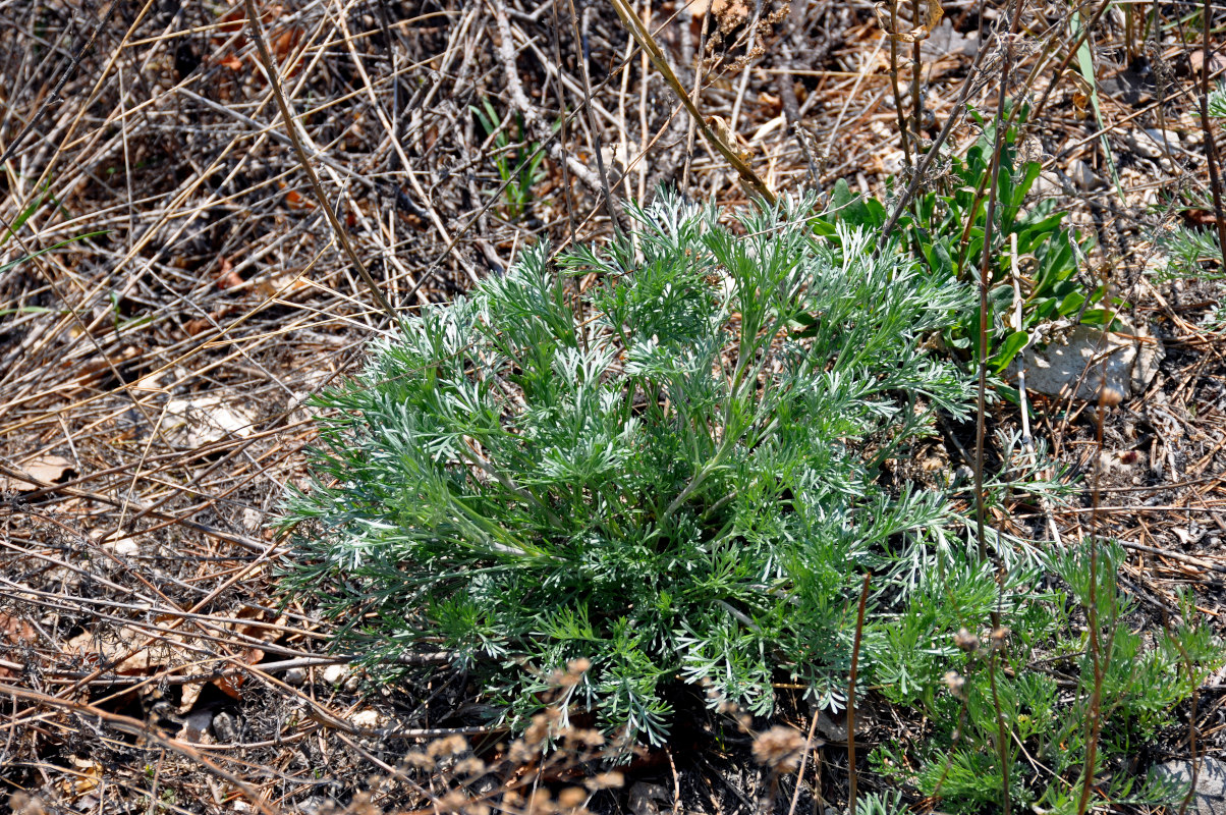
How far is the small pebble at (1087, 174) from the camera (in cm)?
346.9
